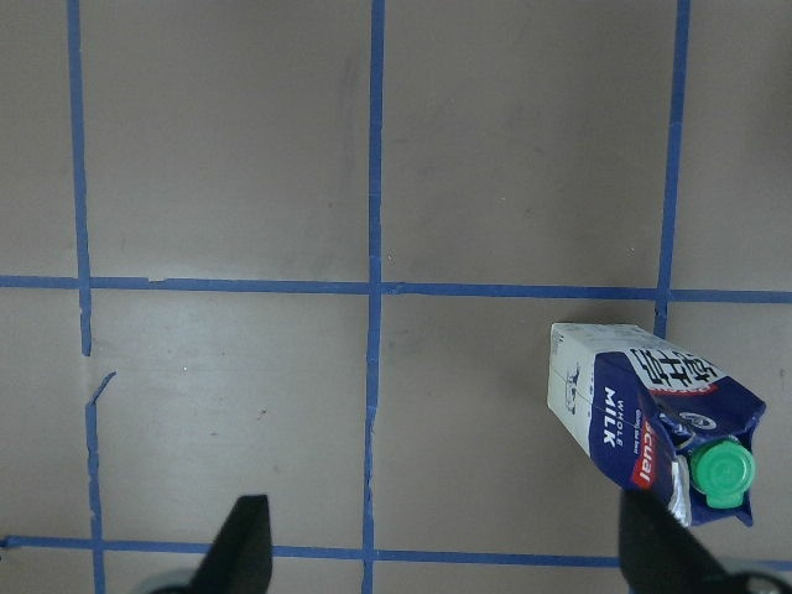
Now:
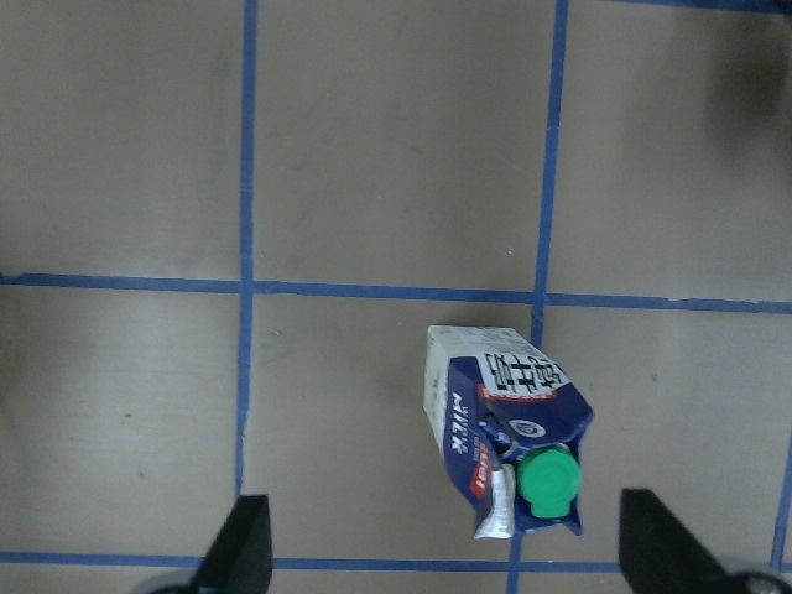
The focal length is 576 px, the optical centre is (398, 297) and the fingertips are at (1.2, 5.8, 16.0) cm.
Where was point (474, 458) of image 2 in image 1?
[635, 451]
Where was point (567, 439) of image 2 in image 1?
[741, 431]
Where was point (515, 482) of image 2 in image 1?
[689, 472]
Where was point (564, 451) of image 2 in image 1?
[737, 442]
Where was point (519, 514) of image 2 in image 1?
[694, 504]
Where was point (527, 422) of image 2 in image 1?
[695, 415]
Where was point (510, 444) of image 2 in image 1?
[689, 435]
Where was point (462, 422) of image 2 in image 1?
[616, 416]
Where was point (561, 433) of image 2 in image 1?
[735, 425]
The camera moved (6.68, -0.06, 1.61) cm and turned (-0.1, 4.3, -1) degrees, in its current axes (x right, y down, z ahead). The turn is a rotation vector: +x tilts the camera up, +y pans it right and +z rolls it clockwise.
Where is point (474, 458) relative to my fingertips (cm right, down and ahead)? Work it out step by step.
Same point in image 1: (635, 451)
Lens distortion: small
Corrected for the turn = (635, 451) rotated by (0.1, -4.3, 1) degrees = (583, 449)
Disparity in x = 583 - 474 = 109 px
Pixels from centre = 583 - 398 = 185 px
Depth = (focal length · move right - pixels from centre · move ahead) / disparity = (576 · 6.68 - 185 · 1.61) / 109 = (3847.68 - 297.85) / 109 = 3549.83 / 109 = 32.6 cm
Right of the camera = (x - centre x) · depth / focal length = (474 - 398) · 32.6 / 576 = 4.3 cm
Down from the camera = (y - centre y) · depth / focal length = (458 - 297) · 32.6 / 576 = 9.1 cm
From the fingertips = (right, down, depth) - fingertips = (4.3, 9.1, 32.6) - (1.2, 5.8, 16.0) = (3.1, 3.3, 16.6) cm
If I closed now, would that point be between the fingertips? no
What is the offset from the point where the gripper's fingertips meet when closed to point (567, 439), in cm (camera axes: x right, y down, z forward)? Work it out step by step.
Same point in image 1: (741, 431)
Lens distortion: small
Corrected for the turn = (741, 431) rotated by (0.1, -4.3, 1) degrees = (682, 430)
Disparity in x = 682 - 567 = 115 px
Pixels from centre = 682 - 398 = 284 px
Depth = (focal length · move right - pixels from centre · move ahead) / disparity = (576 · 6.68 - 284 · 1.61) / 115 = (3847.68 - 457.24) / 115 = 3390.44 / 115 = 29.5 cm
Right of the camera = (x - centre x) · depth / focal length = (567 - 398) · 29.5 / 576 = 8.7 cm
Down from the camera = (y - centre y) · depth / focal length = (439 - 297) · 29.5 / 576 = 7.3 cm
From the fingertips = (right, down, depth) - fingertips = (8.7, 7.3, 29.5) - (1.2, 5.8, 16.0) = (7.5, 1.5, 13.5) cm
If I closed now, would that point be between the fingertips? no
